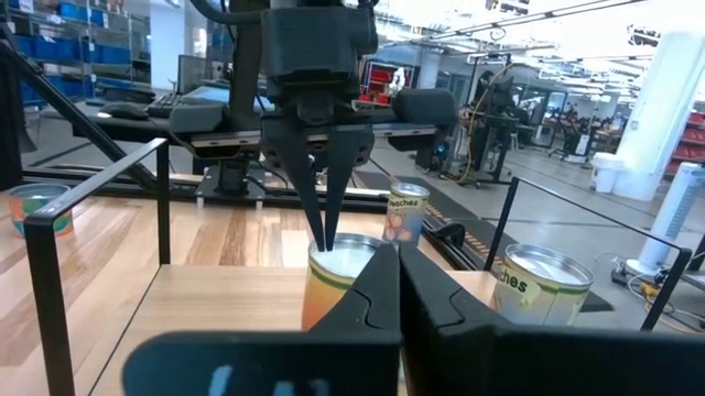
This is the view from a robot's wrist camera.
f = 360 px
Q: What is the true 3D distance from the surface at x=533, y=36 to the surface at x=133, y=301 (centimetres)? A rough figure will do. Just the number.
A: 533
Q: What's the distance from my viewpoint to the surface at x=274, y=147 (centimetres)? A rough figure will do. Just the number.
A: 23
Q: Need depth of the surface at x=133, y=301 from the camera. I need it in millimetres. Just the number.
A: 393
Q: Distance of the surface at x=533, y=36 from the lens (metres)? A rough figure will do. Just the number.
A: 4.54
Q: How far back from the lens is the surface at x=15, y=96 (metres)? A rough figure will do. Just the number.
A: 0.59
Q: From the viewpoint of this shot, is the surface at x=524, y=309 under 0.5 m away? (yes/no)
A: yes
